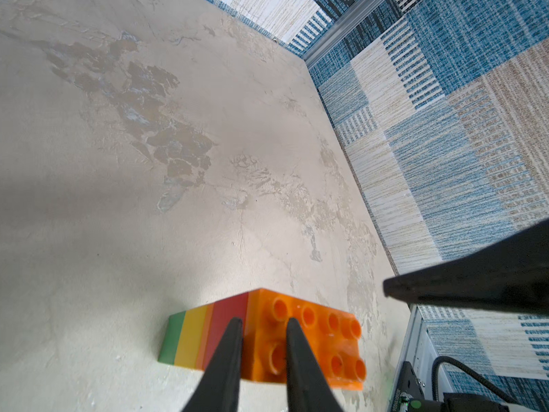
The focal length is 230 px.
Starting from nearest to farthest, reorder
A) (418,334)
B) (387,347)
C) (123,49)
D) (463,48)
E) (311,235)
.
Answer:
(123,49) < (311,235) < (387,347) < (463,48) < (418,334)

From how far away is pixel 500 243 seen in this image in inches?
3.74

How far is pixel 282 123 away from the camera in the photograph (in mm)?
436

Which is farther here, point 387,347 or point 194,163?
point 387,347

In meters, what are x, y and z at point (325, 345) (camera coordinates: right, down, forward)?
(0.022, 0.057, 0.104)

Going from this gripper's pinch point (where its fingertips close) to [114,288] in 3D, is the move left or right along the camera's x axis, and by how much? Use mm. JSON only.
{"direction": "left", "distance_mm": 115}

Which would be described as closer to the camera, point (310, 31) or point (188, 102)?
point (188, 102)

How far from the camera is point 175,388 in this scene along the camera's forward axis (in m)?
0.175

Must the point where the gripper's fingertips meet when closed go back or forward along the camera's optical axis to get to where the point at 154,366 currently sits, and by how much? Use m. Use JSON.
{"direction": "forward", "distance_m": 0.074}

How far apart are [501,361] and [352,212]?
17.72 inches

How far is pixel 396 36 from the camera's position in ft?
1.858

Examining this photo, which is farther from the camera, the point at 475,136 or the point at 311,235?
the point at 475,136

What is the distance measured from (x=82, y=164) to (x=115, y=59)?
12.2cm

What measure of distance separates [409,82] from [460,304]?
23.81 inches

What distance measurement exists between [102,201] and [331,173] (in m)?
0.436

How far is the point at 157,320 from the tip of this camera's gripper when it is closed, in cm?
12.8

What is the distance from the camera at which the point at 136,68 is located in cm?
24.3

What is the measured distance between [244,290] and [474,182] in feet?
1.833

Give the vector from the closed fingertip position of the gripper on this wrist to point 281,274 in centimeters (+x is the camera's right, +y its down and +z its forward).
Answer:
(1.2, 3.4, 20.2)

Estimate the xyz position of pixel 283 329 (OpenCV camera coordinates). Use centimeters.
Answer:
(0.3, 4.5, 9.1)

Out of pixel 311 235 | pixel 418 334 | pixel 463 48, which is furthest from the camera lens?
pixel 418 334

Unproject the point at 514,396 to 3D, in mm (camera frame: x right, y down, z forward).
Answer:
(525, 390, 537)

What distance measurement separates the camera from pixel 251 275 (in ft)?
0.864

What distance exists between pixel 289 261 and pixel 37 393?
24.7cm

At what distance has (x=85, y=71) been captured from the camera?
20.2 cm

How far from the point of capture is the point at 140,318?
0.566 ft

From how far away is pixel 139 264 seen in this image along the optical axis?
184mm
